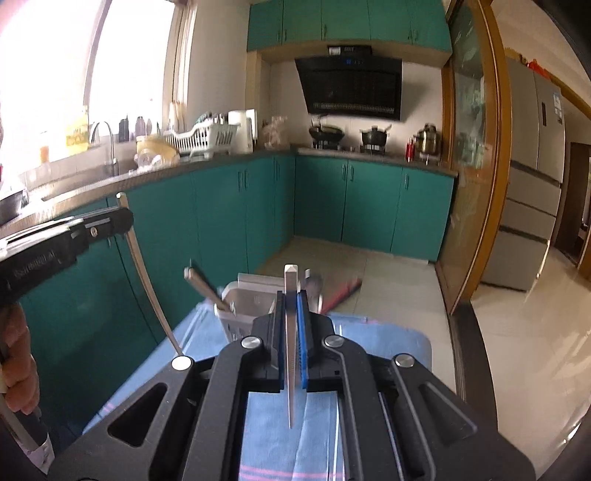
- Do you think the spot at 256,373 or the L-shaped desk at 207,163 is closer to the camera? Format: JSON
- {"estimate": "spot at 256,373"}
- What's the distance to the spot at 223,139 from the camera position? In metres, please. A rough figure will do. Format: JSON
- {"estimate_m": 1.07}
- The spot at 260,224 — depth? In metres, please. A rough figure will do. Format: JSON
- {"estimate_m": 1.45}
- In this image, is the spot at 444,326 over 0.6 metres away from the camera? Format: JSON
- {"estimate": true}
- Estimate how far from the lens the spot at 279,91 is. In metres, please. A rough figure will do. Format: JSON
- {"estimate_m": 2.02}
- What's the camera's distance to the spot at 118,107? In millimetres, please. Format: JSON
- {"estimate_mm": 844}
